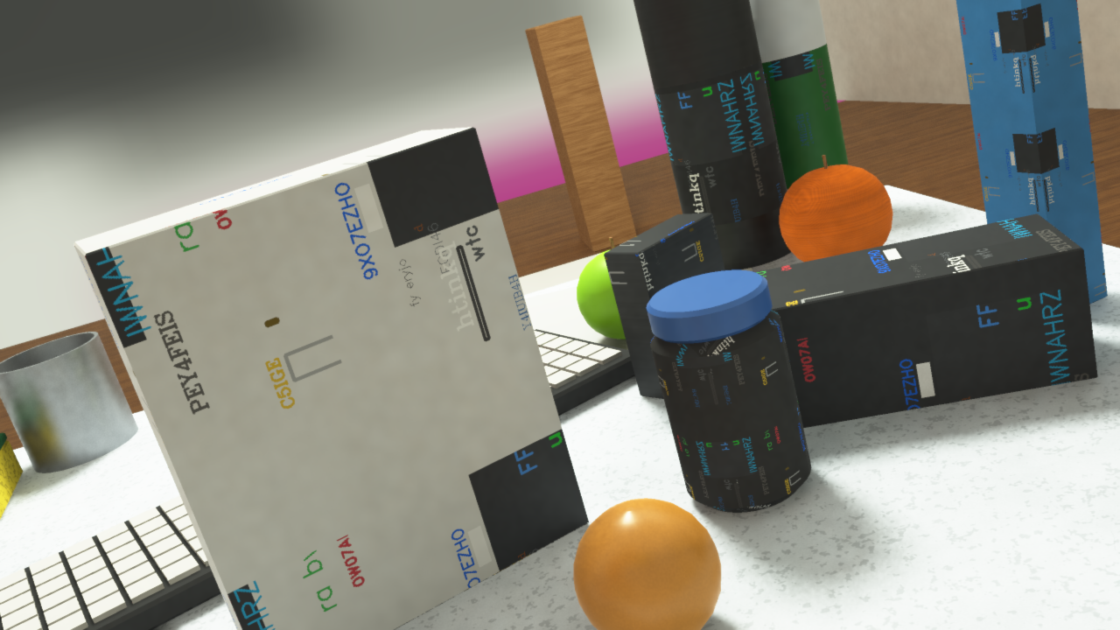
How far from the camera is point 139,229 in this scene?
39.0 centimetres

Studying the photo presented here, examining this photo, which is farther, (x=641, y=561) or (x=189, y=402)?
(x=189, y=402)

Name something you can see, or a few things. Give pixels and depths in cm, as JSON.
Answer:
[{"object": "mug", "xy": [66, 402], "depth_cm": 77.1}, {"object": "jar", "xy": [729, 390], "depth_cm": 43.2}]

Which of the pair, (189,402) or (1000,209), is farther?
(1000,209)

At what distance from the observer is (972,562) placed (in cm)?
38.1

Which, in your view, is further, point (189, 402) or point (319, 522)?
point (319, 522)

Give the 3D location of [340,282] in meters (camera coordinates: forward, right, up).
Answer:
(0.408, -0.090, 0.014)

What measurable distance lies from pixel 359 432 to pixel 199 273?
0.308 feet

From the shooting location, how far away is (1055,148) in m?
0.540

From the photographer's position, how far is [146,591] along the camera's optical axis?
19.68 inches

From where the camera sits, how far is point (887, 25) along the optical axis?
15.890 feet

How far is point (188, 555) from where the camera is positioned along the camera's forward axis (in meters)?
0.528

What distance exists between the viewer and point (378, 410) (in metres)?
0.424

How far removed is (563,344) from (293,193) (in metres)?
0.325

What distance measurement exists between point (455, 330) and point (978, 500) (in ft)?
0.771

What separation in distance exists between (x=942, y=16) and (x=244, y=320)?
4637mm

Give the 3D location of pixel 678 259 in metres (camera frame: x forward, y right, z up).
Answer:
(0.594, 0.071, 0.033)

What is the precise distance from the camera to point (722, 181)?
78.2 cm
